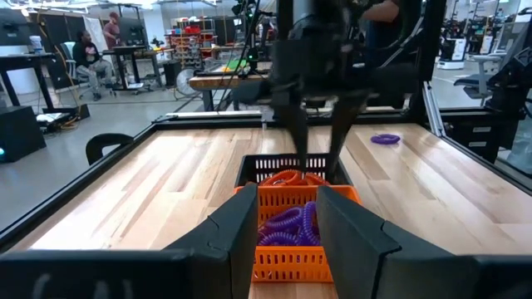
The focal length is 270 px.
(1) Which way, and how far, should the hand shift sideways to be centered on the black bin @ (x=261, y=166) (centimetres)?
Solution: left by 2.3cm
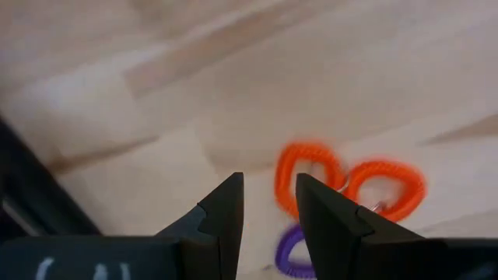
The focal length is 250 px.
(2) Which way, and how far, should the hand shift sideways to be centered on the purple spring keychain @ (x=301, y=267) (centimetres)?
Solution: right by 3.4cm
